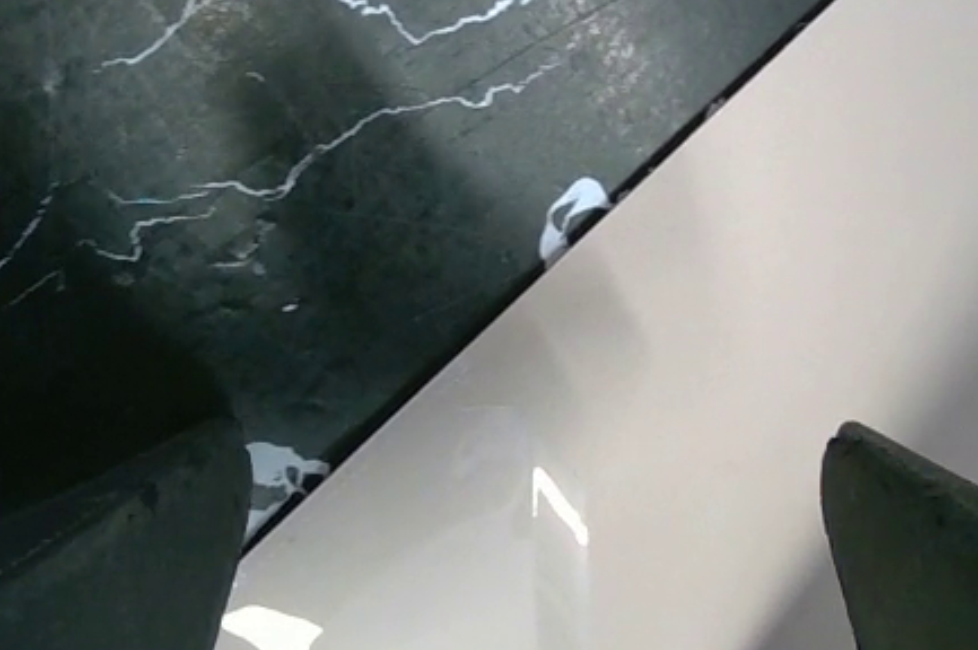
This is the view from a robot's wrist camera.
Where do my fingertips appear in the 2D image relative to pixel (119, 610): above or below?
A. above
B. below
A. above
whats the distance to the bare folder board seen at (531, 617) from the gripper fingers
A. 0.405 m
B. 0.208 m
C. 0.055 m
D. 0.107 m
C. 0.055 m
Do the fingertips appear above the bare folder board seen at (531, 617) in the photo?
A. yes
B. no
A. yes
